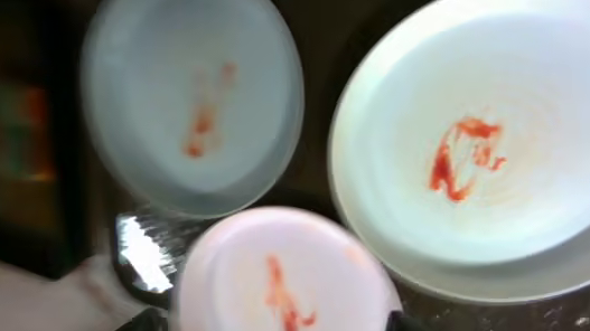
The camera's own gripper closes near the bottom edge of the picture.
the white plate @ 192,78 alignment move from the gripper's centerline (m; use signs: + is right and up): -0.065, 0.036
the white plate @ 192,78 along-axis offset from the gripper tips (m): 0.229
